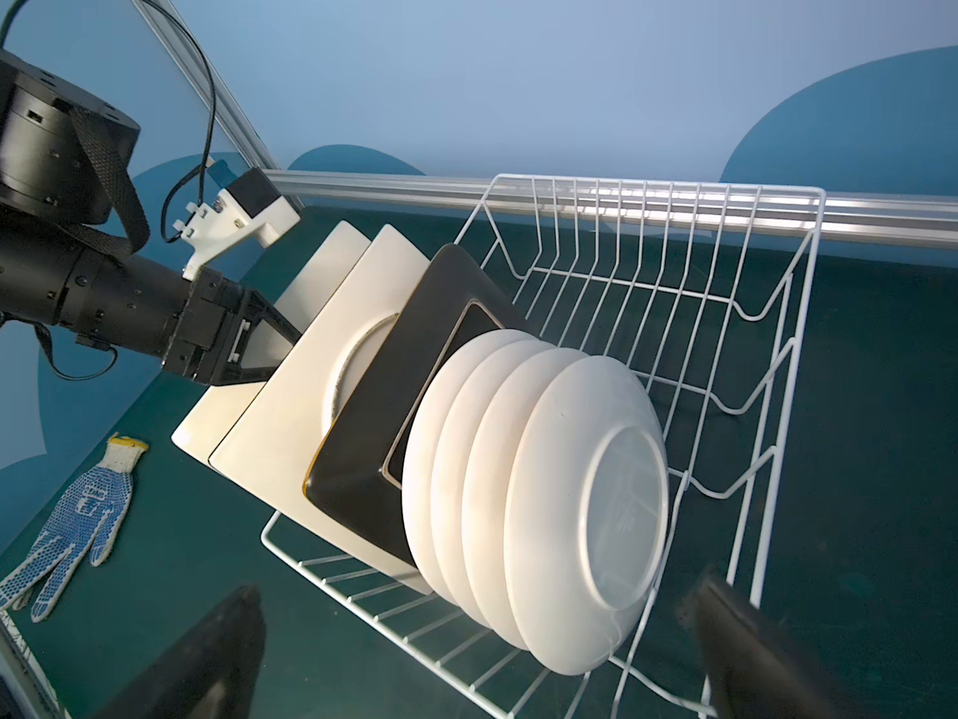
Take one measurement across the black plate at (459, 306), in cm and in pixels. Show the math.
Real size ≈ 19.7 cm
Edges: (353, 531), (481, 269)
Size in the image = √((481 - 353)² + (531 - 269)²) = 292 px
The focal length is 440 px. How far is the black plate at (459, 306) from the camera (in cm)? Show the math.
Distance from the camera = focal length × real size / size in the image = 440 × 19.7 / 292 = 29.7 cm
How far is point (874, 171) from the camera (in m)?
0.414
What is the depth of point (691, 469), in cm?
38.1
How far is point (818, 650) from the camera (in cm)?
30.3
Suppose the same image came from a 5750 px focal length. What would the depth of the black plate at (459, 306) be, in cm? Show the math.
Distance from the camera = focal length × real size / size in the image = 5750 × 19.7 / 292 = 387.9 cm
